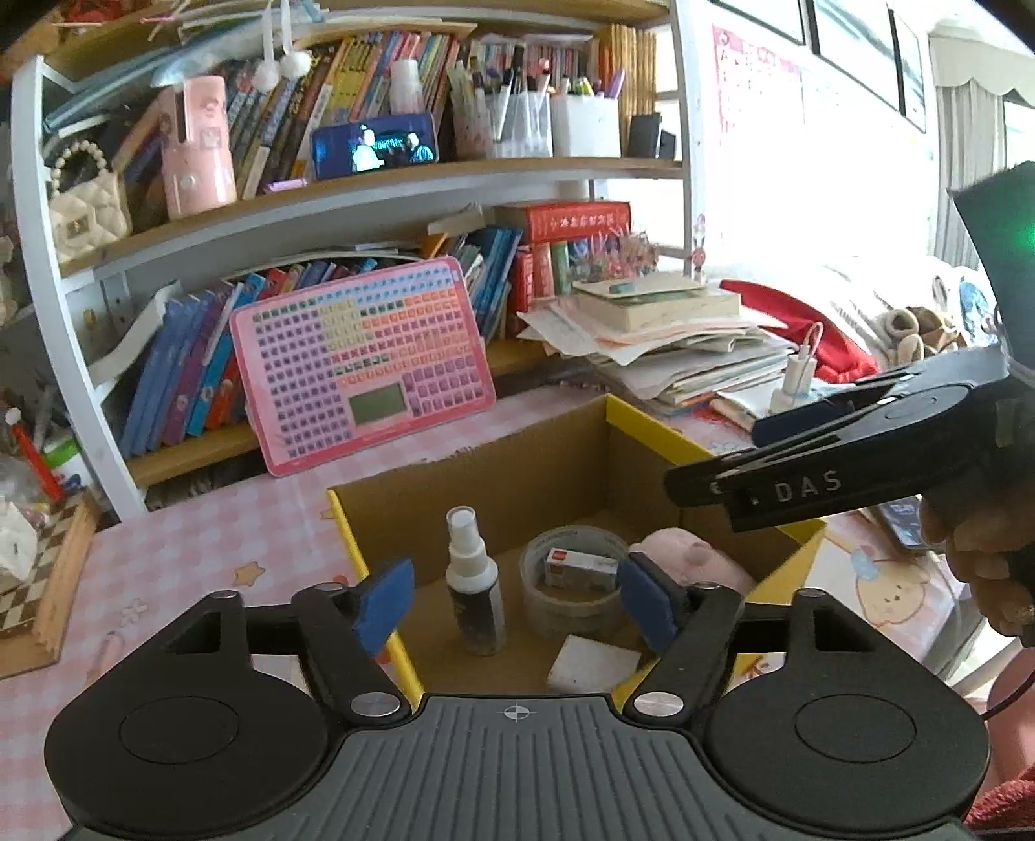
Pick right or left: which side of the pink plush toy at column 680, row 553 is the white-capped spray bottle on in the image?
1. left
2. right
1. left
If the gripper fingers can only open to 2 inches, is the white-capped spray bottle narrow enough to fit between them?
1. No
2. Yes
2. Yes
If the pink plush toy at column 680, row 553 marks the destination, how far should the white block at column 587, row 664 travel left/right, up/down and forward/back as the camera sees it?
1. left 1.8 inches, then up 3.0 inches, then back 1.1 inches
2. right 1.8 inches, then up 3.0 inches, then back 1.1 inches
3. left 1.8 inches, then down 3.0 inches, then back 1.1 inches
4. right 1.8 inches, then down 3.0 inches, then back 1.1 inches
2. right 1.8 inches, then up 3.0 inches, then back 1.1 inches
